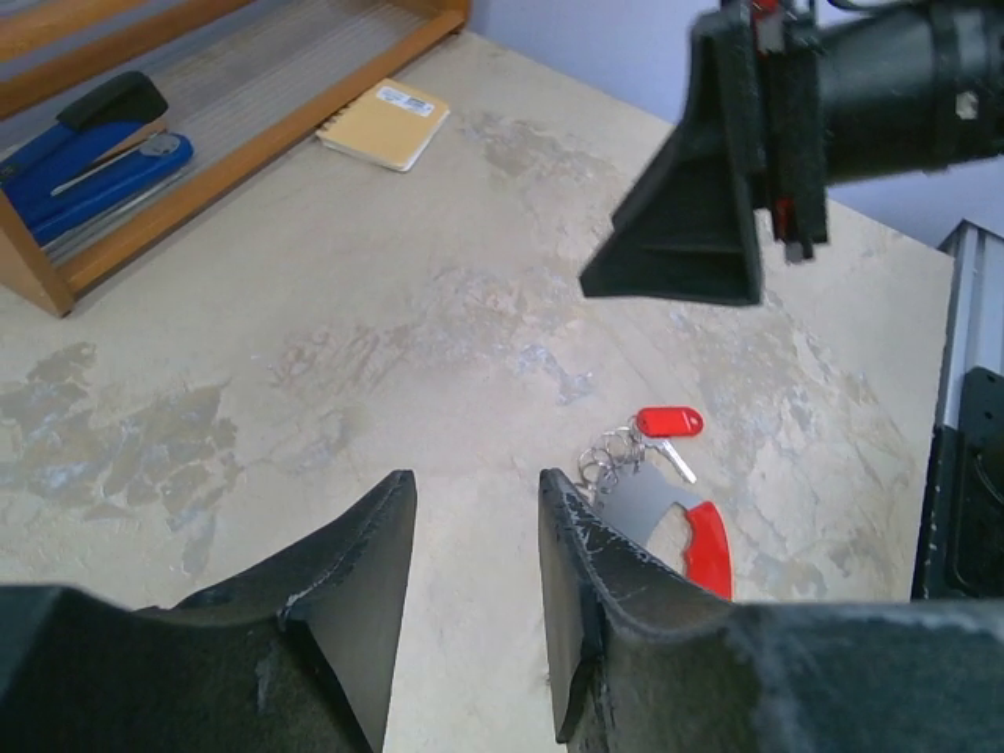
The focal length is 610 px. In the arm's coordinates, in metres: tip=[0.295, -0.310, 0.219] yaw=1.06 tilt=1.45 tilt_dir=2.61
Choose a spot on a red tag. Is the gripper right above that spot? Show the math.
Red tag: pixel (664, 422)
Where the gripper would land: (434, 658)
Gap right in the picture ≈ 0.143 m
Gap up in the picture ≈ 0.149 m
Picture right, in the arm's axes = (cos(yaw), sin(yaw)) = (cos(1.06), sin(1.06)) = (0.489, 0.872)
Picture up, in the arm's axes = (-sin(yaw), cos(yaw)) = (-0.872, 0.489)
Move = gap right × picture right + gap up × picture up = 0.143 × (0.489, 0.872) + 0.149 × (-0.872, 0.489) = (-0.060, 0.198) m
Target = tip + move = (0.295, -0.310) + (-0.060, 0.198) = (0.235, -0.112) m
Distance to move = √((-0.060)² + 0.198²) = 0.207 m
Lined up (within 0.02 m)? 0.207 ≥ 0.02, so no
